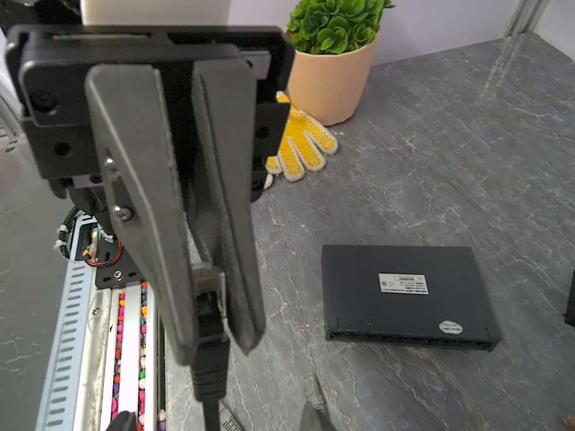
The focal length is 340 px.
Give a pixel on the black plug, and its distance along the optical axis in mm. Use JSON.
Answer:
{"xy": [209, 364], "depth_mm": 102}

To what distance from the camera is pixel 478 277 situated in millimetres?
401

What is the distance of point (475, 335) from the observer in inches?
14.26

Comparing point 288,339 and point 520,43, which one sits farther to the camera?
point 520,43

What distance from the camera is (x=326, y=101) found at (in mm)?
558

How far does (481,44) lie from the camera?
2.412 feet

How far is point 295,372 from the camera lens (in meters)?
0.356

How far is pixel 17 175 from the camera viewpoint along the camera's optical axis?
0.533m

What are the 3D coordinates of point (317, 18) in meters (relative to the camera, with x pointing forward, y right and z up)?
(0.507, 0.034, 0.256)

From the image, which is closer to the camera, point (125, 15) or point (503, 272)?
point (125, 15)

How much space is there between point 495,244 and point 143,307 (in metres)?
0.433

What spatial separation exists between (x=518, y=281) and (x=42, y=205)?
656 mm

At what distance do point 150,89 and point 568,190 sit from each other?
1.849 ft

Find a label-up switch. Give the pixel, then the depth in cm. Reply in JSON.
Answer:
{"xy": [408, 294], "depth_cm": 38.8}

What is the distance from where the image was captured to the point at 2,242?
445 millimetres

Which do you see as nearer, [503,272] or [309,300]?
[309,300]

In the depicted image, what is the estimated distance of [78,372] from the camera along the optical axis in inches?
13.39

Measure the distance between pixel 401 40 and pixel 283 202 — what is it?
448 millimetres

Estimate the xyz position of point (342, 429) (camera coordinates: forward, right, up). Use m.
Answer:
(0.326, 0.049, -0.190)
